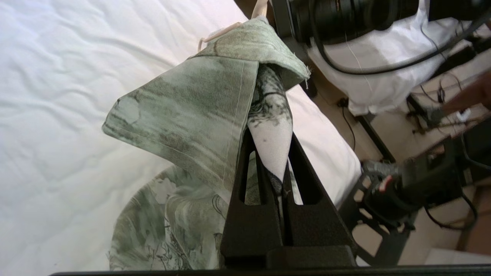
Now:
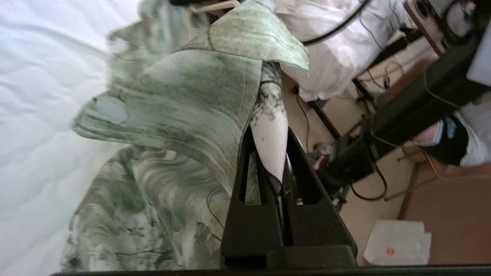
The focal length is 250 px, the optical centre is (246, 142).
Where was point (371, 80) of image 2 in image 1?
[424, 94]
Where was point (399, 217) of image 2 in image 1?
[459, 248]
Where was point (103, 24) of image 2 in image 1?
[170, 36]
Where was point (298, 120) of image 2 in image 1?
[343, 134]
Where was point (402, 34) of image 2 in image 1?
[469, 44]
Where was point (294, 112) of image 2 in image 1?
[339, 126]
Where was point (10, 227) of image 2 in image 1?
[81, 231]
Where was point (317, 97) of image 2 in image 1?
[368, 111]
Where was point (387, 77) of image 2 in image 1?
[441, 91]
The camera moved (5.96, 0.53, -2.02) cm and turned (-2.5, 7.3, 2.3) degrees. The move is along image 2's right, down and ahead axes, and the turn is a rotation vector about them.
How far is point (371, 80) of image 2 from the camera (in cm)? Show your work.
Same point in image 1: (424, 94)
Lens distortion: small
With the camera's turn undone = (424, 94) rotated by (2.5, -7.3, -2.3) degrees = (379, 81)
Disparity in x = 379 − 371 = 8 px, too small to triangulate
Depth ≈ 212.8 cm
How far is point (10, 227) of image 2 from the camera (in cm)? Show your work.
Same point in image 1: (81, 231)
Lens distortion: small
With the camera's turn undone = (81, 231) rotated by (2.5, -7.3, -2.3) degrees = (38, 235)
Disparity in x = 38 − 10 = 28 px
Pixels from centre = 38 − 246 = -208 px
Depth = (focal length × move right − pixels from centre × move ahead) / disparity = (250 × 5.96 − (-208) × (-2.02)) / 28 = (1490 − 420.16) / 28 = 1069.84 / 28 = 38.2 cm
